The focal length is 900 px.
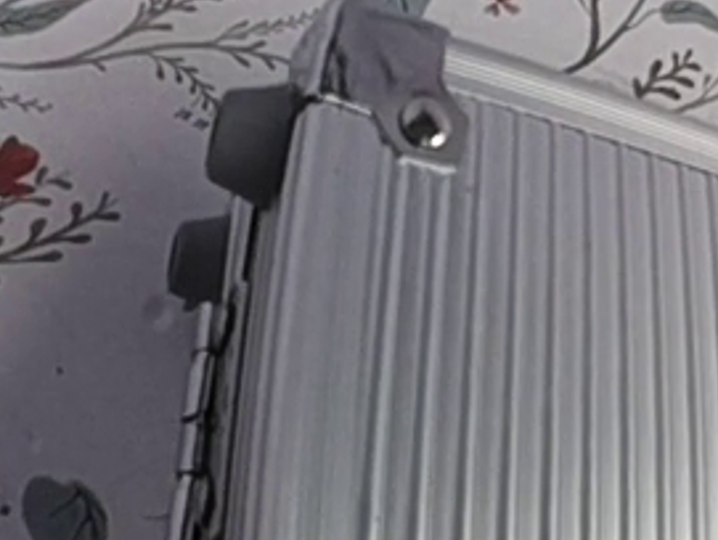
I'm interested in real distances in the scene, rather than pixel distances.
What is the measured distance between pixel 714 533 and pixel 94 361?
9.7 cm

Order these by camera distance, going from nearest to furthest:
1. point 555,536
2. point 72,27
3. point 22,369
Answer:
point 555,536, point 22,369, point 72,27

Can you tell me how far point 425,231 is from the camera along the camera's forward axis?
100mm

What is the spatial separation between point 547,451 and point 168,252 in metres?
0.08

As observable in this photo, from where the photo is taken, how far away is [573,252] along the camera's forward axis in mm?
105

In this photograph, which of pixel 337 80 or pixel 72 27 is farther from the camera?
pixel 72 27

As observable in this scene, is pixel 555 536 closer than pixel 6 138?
Yes

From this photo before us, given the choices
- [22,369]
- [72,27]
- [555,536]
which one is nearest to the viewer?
[555,536]

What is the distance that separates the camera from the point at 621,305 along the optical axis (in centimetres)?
10.3

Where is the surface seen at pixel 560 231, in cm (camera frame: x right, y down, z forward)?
(2.4, -0.5, 10.5)

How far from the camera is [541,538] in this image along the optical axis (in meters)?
0.09

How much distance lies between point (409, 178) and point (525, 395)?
28 millimetres

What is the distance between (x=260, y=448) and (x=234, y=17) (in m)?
0.11

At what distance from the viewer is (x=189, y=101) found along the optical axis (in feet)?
0.54

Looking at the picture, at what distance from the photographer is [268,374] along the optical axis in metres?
0.09

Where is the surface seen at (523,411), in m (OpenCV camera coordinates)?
(0.017, 0.015, 0.094)

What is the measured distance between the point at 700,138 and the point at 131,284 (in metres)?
0.09

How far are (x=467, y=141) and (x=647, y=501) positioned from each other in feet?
0.15

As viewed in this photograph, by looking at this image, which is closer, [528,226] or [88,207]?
[528,226]

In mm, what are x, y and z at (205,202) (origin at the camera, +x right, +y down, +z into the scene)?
(-27, -12, 158)

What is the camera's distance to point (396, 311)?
0.10m

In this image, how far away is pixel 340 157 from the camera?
101mm

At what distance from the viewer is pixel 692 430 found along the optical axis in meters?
0.10
